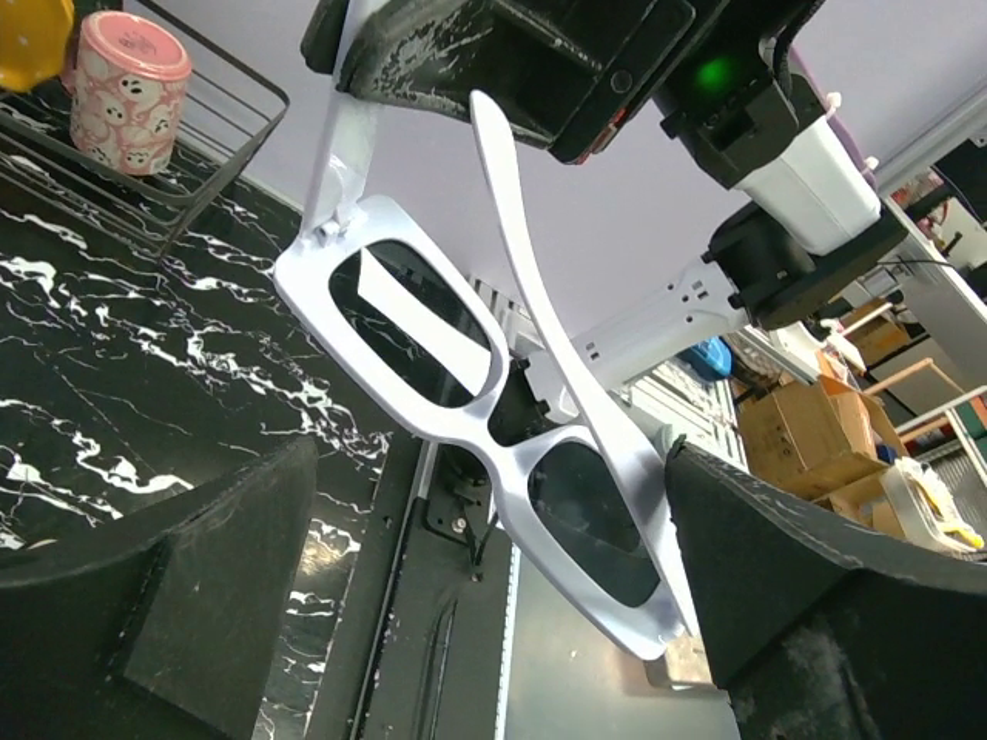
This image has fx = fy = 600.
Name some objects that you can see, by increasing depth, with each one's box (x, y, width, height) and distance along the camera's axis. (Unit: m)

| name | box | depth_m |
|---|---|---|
| pink ghost mug | [69, 11, 122, 165] | 0.519 |
| black wire basket | [0, 0, 288, 254] | 0.720 |
| cardboard box | [739, 376, 168, 125] | 2.441 |
| cardboard box | [814, 470, 71, 59] | 2.531 |
| cardboard box | [848, 318, 62, 49] | 4.113 |

